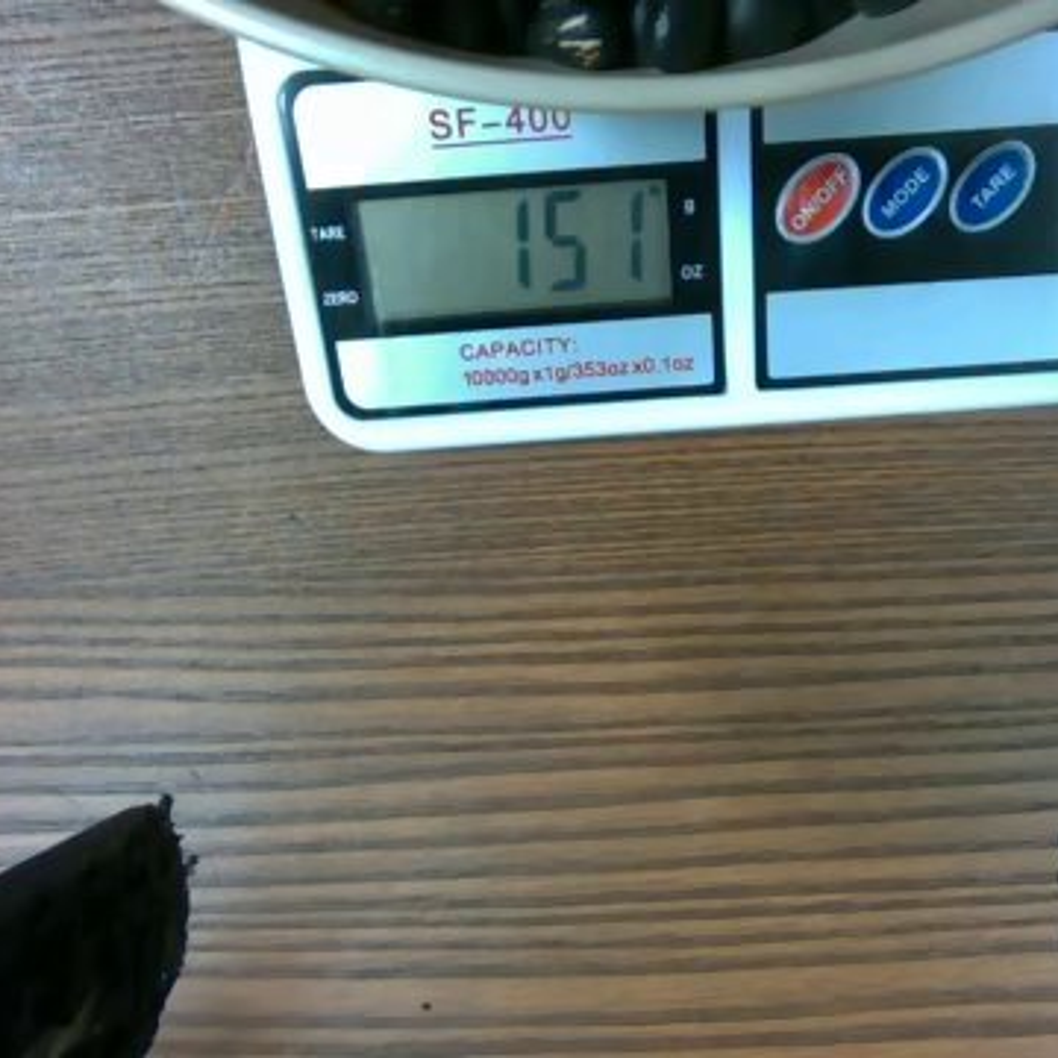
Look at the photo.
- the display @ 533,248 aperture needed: 0.019 metres.
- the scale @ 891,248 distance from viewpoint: 0.158 metres.
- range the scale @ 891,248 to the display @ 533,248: 0.059 metres.
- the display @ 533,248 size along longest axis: 0.050 metres.
